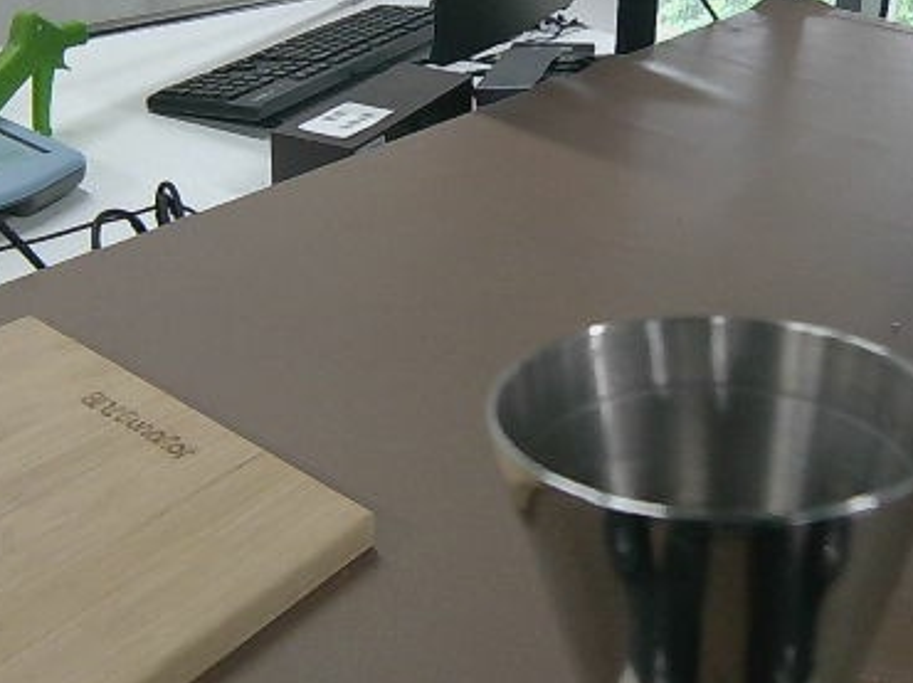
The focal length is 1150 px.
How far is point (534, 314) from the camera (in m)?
0.649
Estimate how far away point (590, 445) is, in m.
0.225
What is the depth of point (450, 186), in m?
0.808
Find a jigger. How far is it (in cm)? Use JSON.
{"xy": [721, 474], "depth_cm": 22.5}
